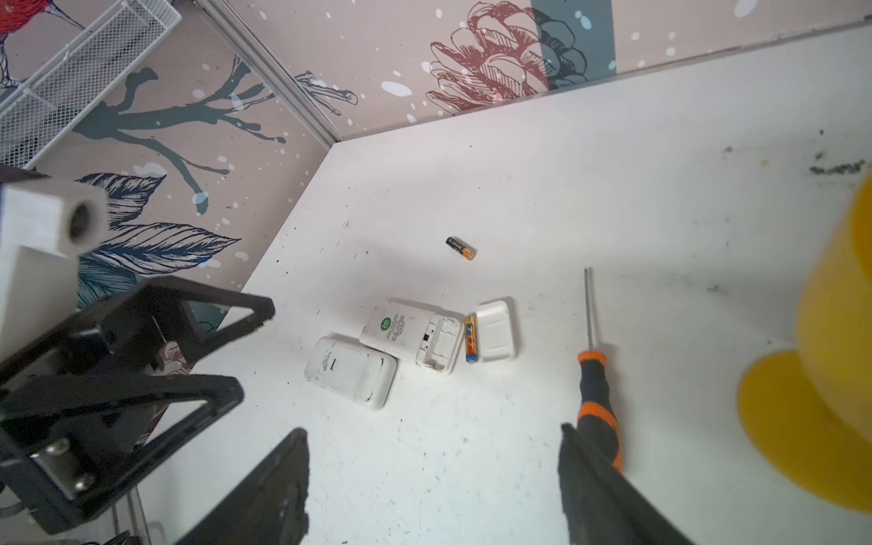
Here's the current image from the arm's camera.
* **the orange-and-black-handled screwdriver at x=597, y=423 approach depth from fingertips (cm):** 7
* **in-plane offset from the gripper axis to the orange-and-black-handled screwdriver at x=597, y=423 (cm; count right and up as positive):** (11, -9)
